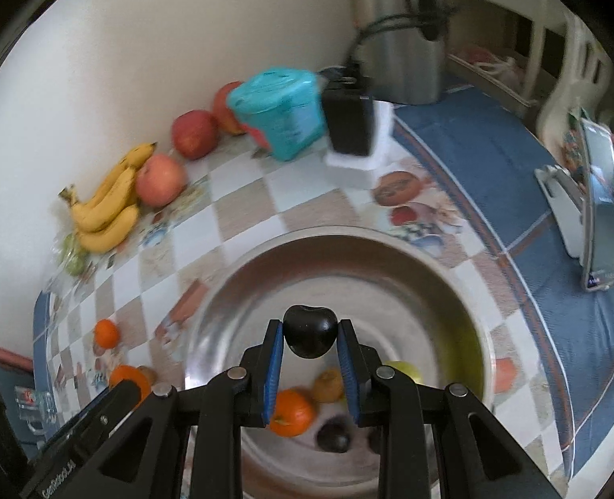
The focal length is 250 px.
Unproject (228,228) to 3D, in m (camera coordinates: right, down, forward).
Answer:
(-0.083, -0.022, 0.251)

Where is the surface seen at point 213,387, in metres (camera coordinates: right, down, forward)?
(-0.031, 0.045, 0.068)

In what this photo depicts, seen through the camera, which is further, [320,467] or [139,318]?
[139,318]

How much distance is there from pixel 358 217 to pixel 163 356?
0.248 metres

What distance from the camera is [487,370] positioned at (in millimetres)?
112

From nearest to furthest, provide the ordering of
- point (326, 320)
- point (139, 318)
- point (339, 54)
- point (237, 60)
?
1. point (326, 320)
2. point (139, 318)
3. point (237, 60)
4. point (339, 54)

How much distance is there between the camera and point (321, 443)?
0.132 m

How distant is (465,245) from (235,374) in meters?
0.199

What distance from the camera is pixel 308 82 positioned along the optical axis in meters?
0.204

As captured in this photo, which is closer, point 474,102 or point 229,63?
point 474,102

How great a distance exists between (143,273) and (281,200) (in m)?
0.201

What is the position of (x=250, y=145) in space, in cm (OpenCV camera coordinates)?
(-7.6, -14.1, 30.5)

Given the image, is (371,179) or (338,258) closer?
(338,258)

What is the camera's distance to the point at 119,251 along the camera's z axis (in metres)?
0.301

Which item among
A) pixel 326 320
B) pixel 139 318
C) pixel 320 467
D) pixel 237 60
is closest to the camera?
pixel 326 320

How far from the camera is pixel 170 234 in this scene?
27.5 centimetres

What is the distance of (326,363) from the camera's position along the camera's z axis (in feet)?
0.574

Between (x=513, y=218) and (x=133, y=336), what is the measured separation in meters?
0.444

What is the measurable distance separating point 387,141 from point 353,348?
22.7 centimetres

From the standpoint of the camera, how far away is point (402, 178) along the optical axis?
22.4 cm

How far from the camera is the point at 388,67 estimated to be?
24.4cm

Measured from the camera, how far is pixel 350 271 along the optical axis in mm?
194

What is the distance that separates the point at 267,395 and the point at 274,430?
0.105m
